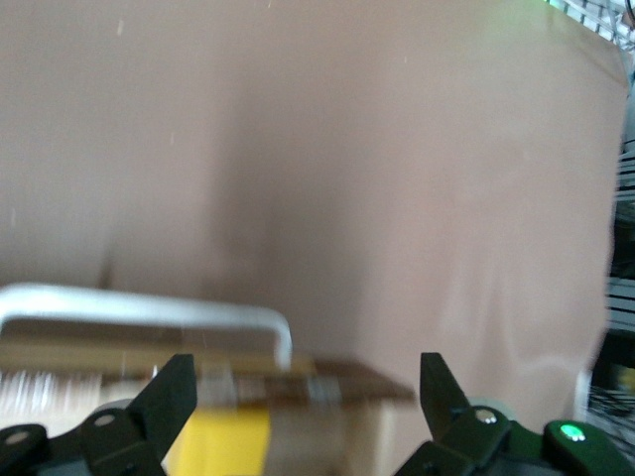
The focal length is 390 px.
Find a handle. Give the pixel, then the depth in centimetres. (150, 306), 36.4 centimeters
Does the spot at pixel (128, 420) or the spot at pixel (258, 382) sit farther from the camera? the spot at pixel (258, 382)
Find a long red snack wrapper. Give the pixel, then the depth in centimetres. There isn't a long red snack wrapper in this view.
